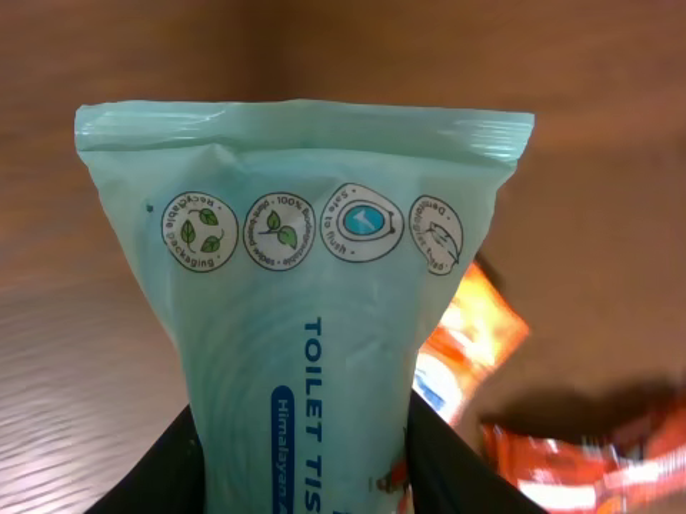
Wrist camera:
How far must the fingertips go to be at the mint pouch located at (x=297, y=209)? 45 mm
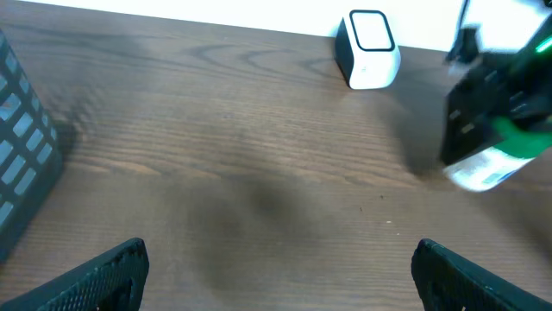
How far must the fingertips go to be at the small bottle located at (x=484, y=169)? 285 mm
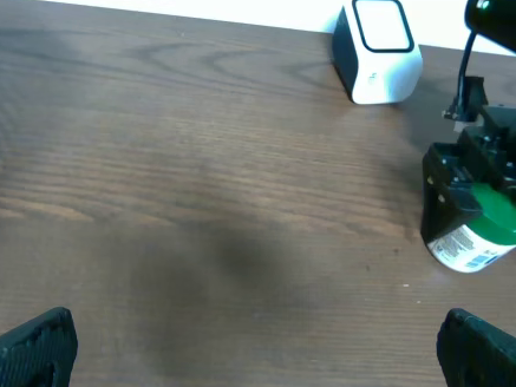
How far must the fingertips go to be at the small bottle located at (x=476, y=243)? 304 mm
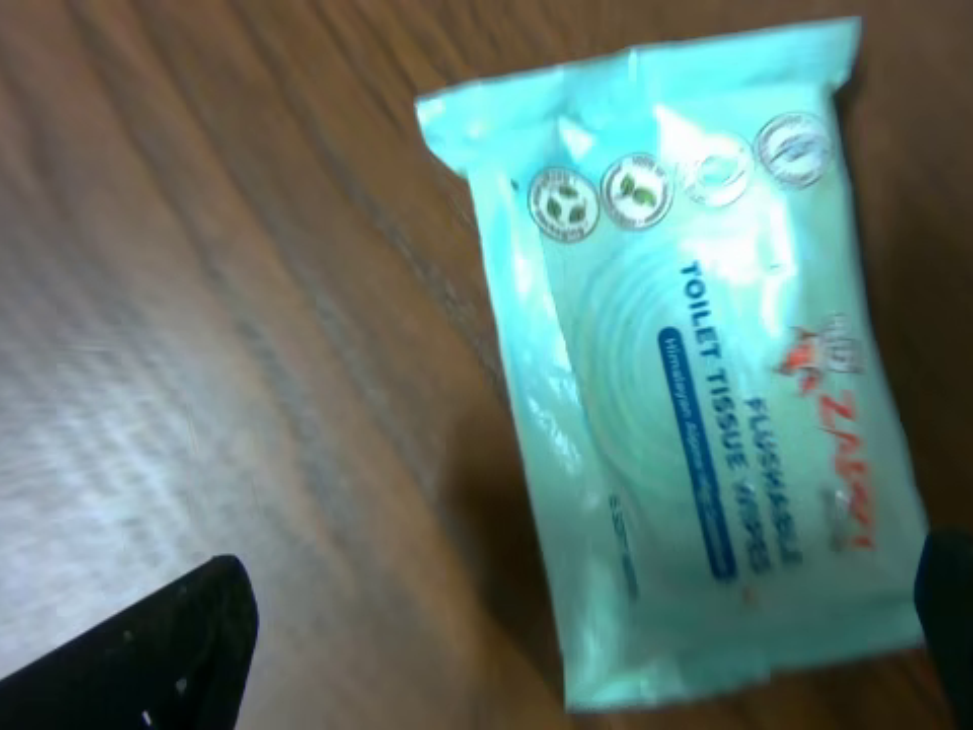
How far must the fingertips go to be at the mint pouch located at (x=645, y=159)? 81 mm
